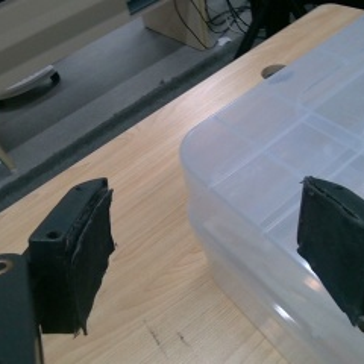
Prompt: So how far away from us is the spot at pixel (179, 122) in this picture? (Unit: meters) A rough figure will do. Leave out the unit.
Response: 0.5

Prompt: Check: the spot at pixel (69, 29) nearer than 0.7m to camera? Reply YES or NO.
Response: NO

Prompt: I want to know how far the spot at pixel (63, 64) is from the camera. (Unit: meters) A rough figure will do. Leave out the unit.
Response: 2.0

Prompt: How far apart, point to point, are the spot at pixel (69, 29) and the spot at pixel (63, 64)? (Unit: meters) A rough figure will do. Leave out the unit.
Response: 0.7

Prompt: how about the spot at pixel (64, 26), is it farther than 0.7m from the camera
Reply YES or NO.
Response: YES

